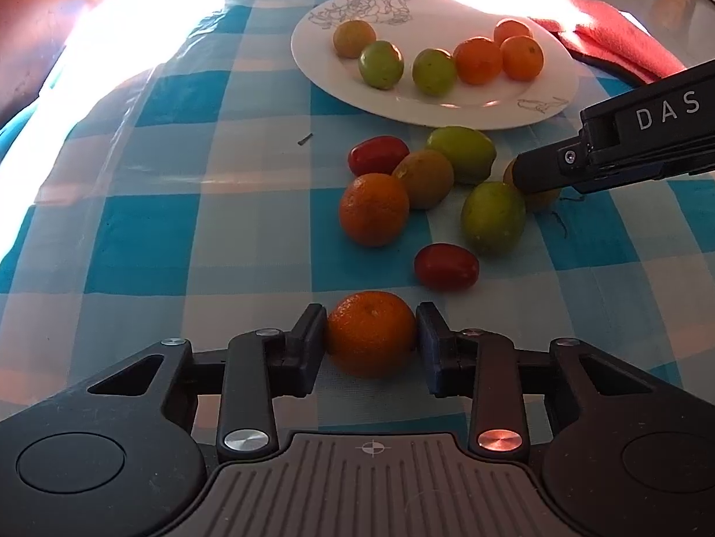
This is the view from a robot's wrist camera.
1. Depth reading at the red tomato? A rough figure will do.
approximately 178 millimeters
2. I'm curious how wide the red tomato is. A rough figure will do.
approximately 28 millimeters
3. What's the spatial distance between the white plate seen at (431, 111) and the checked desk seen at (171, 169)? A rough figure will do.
approximately 151 millimeters
